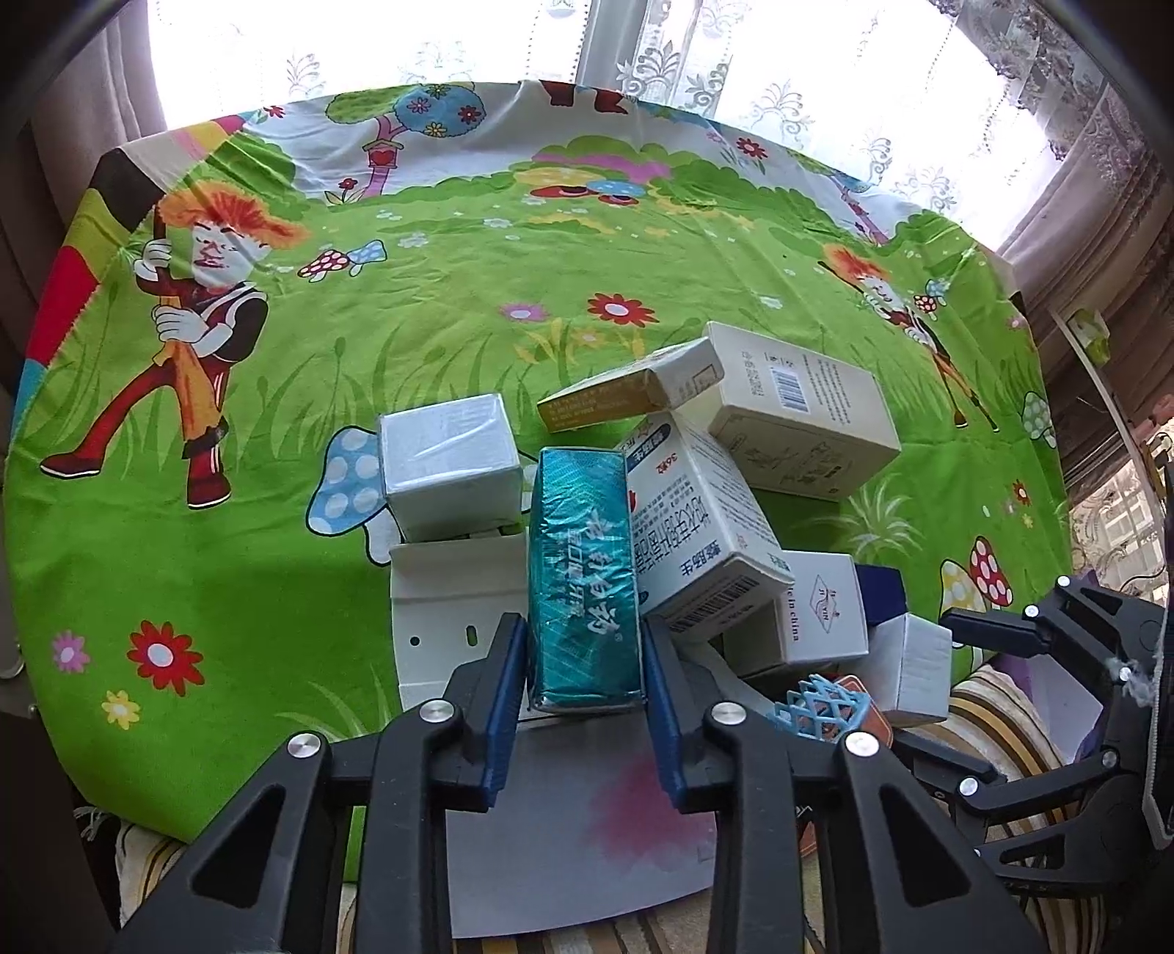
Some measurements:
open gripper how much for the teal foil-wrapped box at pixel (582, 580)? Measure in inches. 1.1 inches
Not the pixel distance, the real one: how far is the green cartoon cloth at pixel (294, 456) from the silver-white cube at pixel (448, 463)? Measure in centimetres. 9.3 centimetres
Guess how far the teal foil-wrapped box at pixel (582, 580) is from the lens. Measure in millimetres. 110 millimetres
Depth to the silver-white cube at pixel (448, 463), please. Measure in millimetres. 136 millimetres
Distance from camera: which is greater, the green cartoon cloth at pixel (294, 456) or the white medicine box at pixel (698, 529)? the green cartoon cloth
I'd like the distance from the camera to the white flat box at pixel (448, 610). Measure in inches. 6.1 inches
